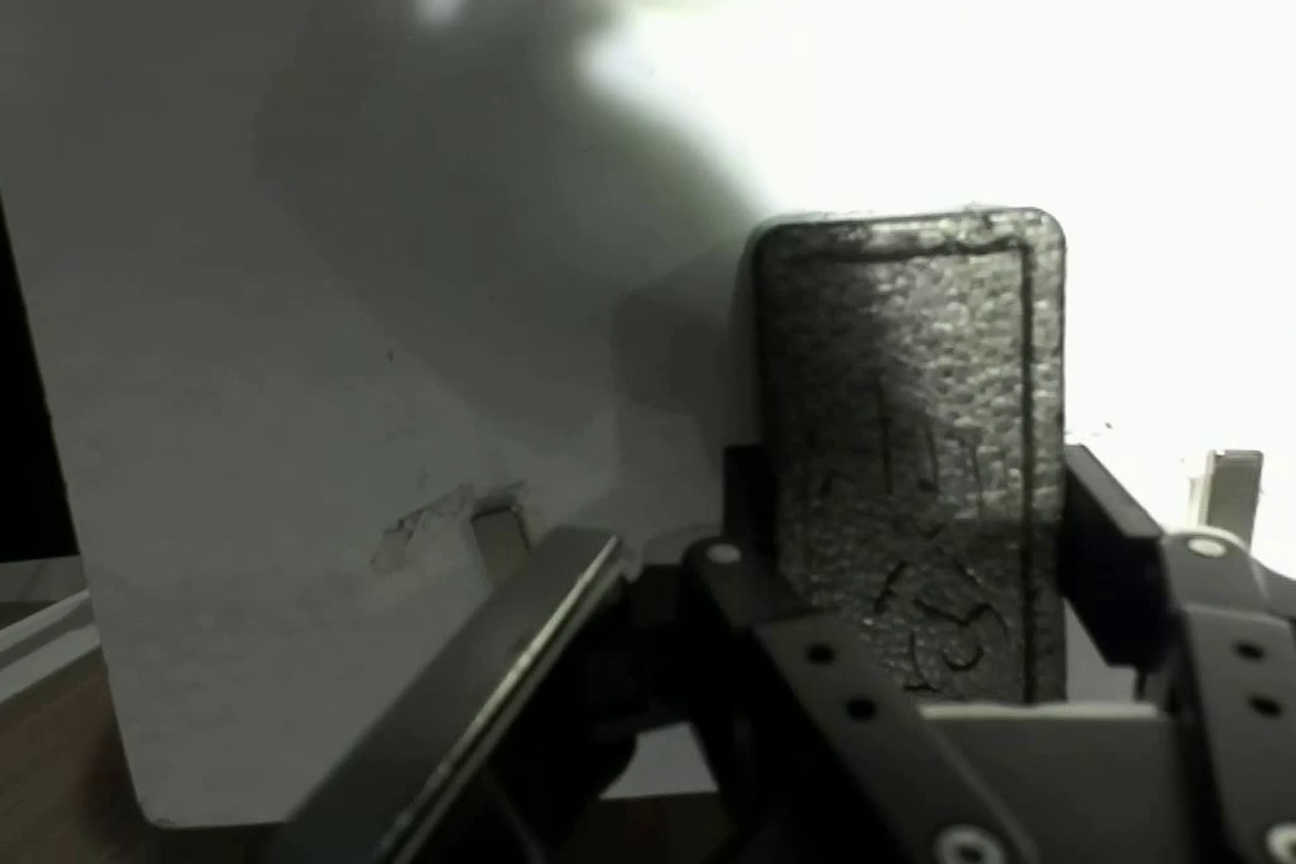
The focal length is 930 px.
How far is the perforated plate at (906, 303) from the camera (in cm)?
14.8
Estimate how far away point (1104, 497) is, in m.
0.143
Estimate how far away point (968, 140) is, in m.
0.178
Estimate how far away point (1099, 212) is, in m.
0.179
